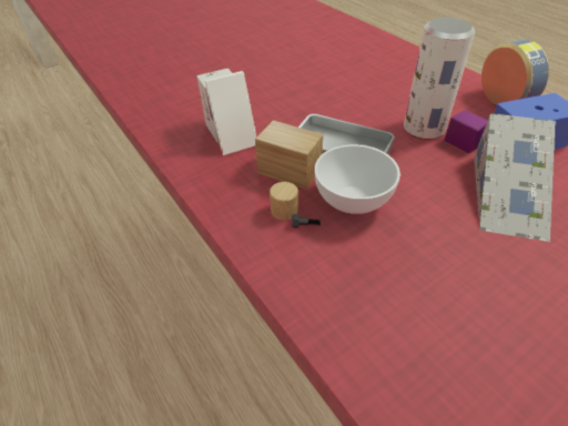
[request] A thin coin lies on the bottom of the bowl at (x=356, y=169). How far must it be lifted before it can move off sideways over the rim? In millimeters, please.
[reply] 40 mm
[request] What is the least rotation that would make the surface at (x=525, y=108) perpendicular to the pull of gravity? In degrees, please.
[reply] 0°
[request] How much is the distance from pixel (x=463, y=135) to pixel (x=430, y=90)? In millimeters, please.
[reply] 70 mm
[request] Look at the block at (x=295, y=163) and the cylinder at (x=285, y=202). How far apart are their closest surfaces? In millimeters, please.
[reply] 27 mm
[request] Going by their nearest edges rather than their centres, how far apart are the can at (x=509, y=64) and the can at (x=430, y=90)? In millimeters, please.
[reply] 93 mm
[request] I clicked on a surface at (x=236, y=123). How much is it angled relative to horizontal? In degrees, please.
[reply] 72°
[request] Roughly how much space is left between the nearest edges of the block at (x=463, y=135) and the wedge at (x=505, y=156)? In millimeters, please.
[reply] 7 mm
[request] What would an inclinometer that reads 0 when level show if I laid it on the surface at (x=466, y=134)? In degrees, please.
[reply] 90°
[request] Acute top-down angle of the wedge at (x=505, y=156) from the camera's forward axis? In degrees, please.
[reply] 16°
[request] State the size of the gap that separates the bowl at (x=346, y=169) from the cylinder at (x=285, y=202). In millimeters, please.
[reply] 20 mm
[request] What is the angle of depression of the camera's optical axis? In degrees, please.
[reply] 45°
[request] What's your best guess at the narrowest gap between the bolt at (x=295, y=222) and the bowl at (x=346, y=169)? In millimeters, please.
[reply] 18 mm
